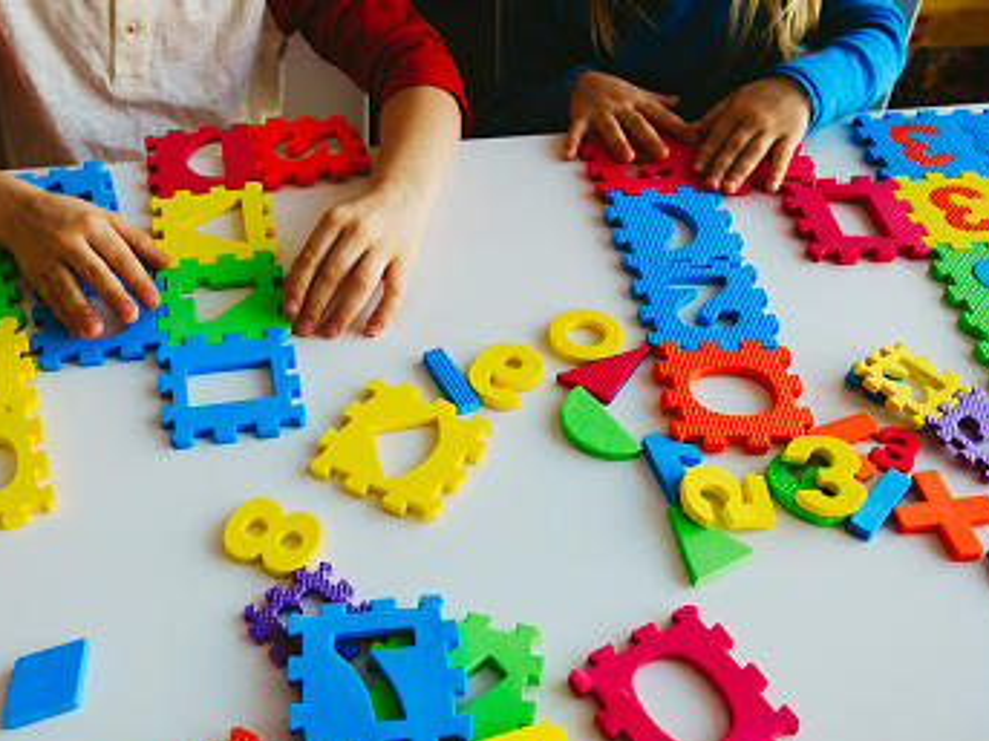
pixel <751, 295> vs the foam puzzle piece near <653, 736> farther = pixel <751, 295>
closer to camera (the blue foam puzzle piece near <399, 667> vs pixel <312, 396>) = the blue foam puzzle piece near <399, 667>
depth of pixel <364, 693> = 0.668 m
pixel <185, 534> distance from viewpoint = 0.745 m
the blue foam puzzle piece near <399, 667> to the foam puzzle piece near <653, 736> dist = 0.132 m
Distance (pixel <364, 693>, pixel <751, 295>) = 0.389 m
